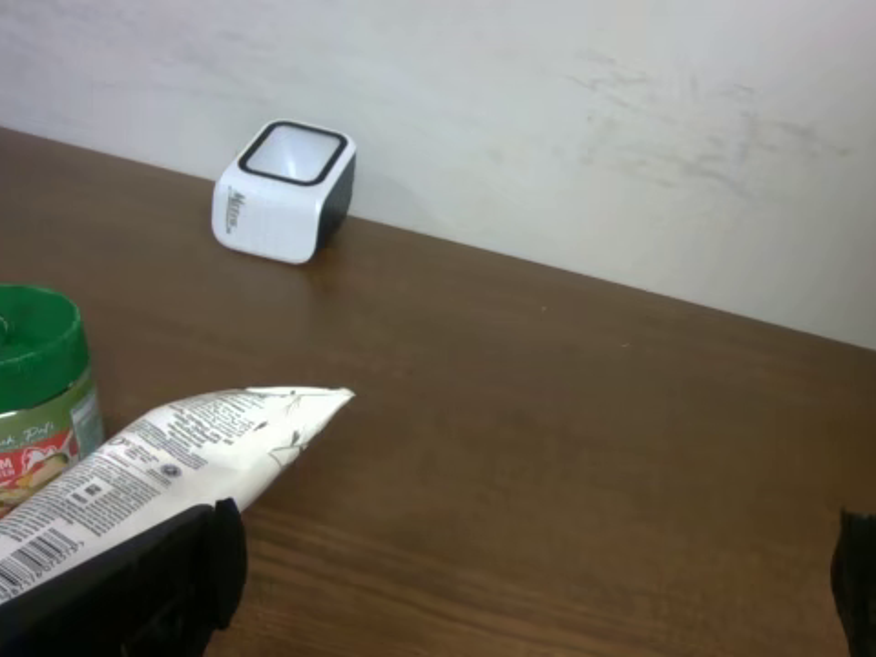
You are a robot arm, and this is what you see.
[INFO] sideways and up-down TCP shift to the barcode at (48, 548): Left: 0.165 meters and down: 0.083 meters.
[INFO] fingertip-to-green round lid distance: 0.246 meters.
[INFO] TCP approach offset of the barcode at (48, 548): 0.080 meters.
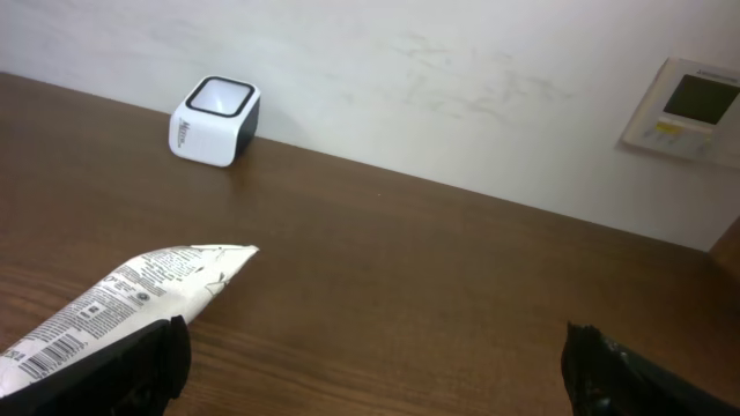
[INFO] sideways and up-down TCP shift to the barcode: Left: 0.166 meters and down: 0.083 meters.
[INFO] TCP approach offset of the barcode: 0.079 meters.
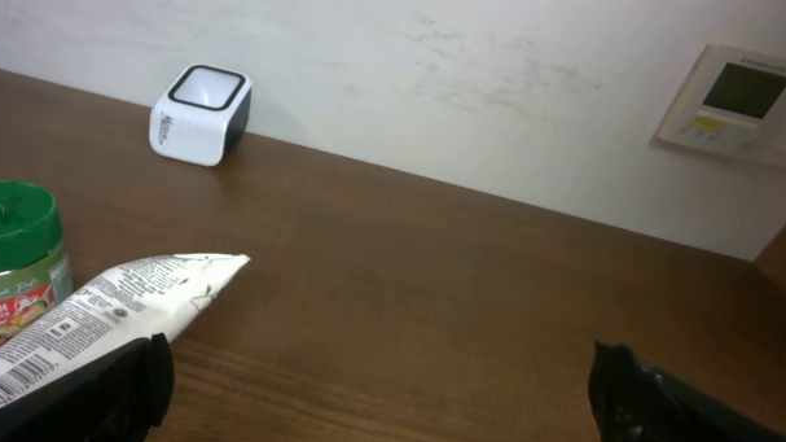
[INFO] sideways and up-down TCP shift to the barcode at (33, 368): Left: 0.165 meters and down: 0.083 meters.
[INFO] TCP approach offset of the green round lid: 0.138 meters.
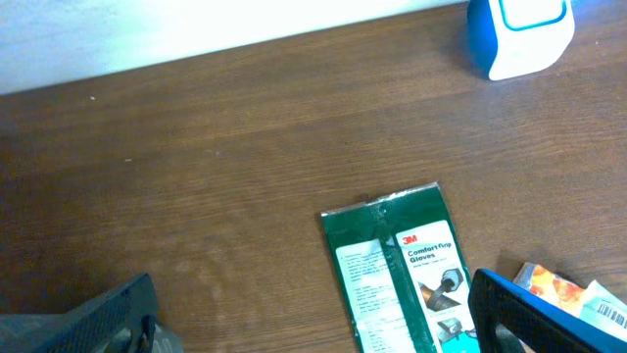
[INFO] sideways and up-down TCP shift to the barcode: Right: 0.281 meters and down: 0.176 meters.
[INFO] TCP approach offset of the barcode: 0.146 meters.
